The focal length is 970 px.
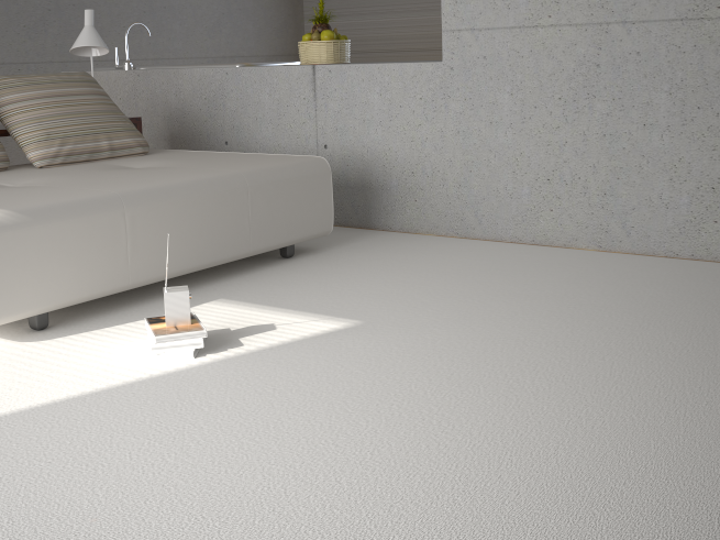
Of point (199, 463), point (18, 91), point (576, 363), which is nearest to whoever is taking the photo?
point (199, 463)

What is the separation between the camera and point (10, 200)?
401 cm

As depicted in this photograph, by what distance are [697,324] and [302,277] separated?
1.88 meters

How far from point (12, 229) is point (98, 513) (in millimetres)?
1679

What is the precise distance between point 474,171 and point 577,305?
62.7 inches

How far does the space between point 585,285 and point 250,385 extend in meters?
1.83

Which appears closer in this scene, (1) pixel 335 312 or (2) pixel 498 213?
(1) pixel 335 312

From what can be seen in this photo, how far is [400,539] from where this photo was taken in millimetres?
2211

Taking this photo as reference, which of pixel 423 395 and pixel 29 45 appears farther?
pixel 29 45

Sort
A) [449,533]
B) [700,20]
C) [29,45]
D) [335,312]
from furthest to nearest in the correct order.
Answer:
[29,45] > [700,20] > [335,312] > [449,533]

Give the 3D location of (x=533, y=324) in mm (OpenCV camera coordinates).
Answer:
(679, 213, 3817)

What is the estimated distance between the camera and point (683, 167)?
188 inches

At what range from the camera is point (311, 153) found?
6.15 metres

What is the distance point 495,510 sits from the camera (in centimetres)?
232

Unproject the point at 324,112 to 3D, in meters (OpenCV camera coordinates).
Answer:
(-0.22, -0.98, 6.03)

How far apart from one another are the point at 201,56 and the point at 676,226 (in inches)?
246

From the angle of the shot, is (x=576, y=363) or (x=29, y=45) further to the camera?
(x=29, y=45)

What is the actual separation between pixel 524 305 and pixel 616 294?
44 centimetres

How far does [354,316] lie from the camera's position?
13.2 ft

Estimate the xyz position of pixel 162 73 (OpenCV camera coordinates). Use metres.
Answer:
(-1.40, -1.39, 6.81)

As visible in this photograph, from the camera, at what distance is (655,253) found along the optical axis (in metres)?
4.96

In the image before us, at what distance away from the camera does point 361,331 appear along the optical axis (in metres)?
3.81

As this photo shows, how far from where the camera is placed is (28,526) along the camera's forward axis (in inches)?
92.3
